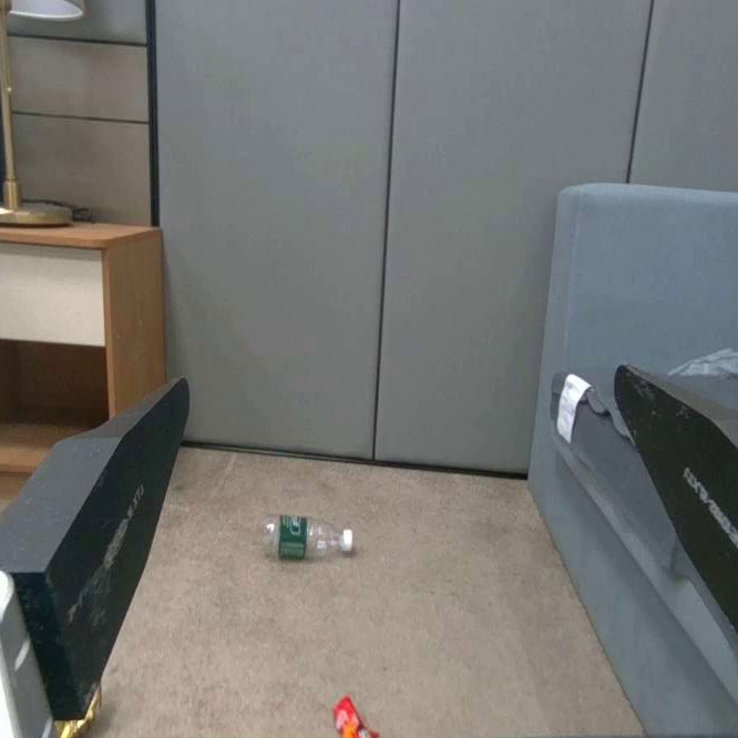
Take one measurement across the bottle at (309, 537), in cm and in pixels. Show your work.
Physical size ≈ 17.2 cm
Edges: (263, 537), (352, 537)
Apparent size = 352 − 263 = 89 px
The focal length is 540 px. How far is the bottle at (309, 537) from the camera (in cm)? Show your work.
Depth = focal length × physical size ÷ apparent size = 540 × 17.2 ÷ 89 = 104.4 cm
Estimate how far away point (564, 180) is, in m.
1.137
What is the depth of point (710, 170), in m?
1.127
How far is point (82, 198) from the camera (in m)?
1.163
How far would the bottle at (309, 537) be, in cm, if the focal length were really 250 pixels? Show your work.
Depth = focal length × physical size ÷ apparent size = 250 × 17.2 ÷ 89 = 48.3 cm
